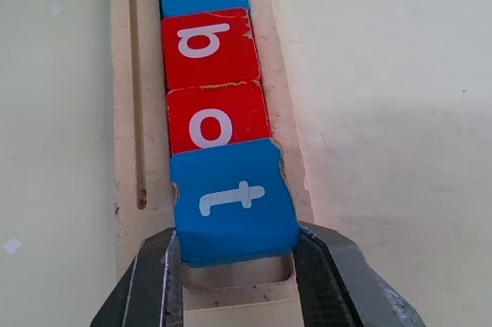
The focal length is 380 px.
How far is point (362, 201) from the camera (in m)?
0.121
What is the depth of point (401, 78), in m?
0.134
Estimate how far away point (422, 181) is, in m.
0.122
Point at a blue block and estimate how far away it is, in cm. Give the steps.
Position in the image: (234, 212)
Opposite edges: (175, 212), (289, 194)
Size in the image = sqrt((289 - 175)**2 + (212 - 194)**2) = 115 px
Actual size ~ 3.0 cm
Depth = focal length * actual size / size in the image = 380 * 3.0 / 115 = 9.9 cm
